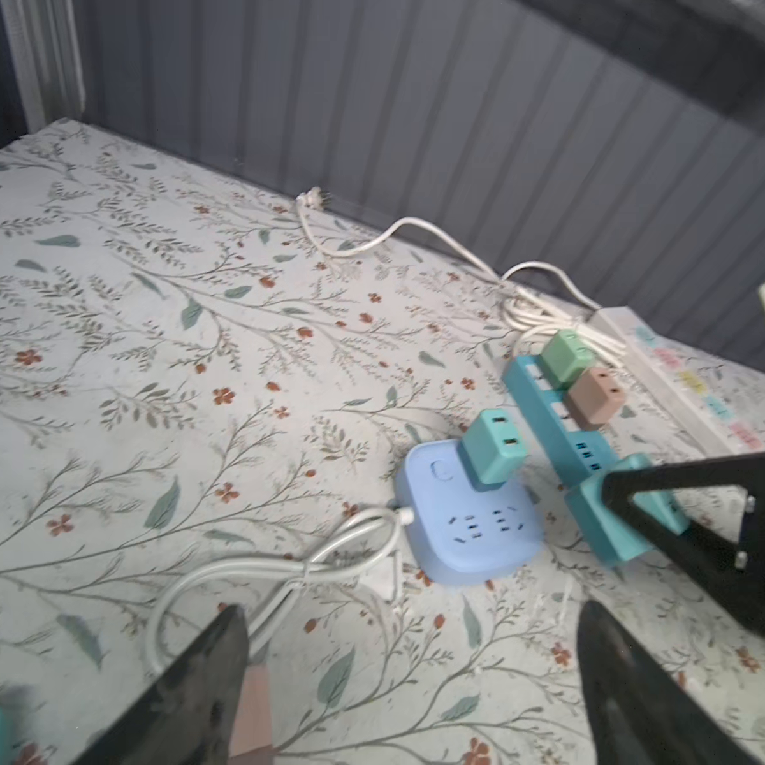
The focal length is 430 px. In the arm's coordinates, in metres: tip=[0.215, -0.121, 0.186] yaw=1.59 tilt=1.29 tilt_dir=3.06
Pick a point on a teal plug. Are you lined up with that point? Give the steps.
Teal plug: at (494, 447)
Going straight down, the gripper lands at: (284, 763)
Gap right in the image ~ 0.102 m
Gap up in the image ~ 0.153 m
Image right, in the arm's axes = (cos(yaw), sin(yaw)) = (cos(1.59), sin(1.59)) = (-0.019, 1.000)
Image up, in the arm's axes = (-sin(yaw), cos(yaw)) = (-1.000, -0.019)
Move = gap right * image right + gap up * image up = 0.102 * (-0.019, 1.000) + 0.153 * (-1.000, -0.019) = (-0.155, 0.099) m
New position = tip + move = (0.215, -0.121) + (-0.155, 0.099) = (0.060, -0.022) m
Distance to move = sqrt((-0.155)**2 + 0.099**2) = 0.184 m
Lined up (within 0.02 m)? 0.184 >= 0.02, so no
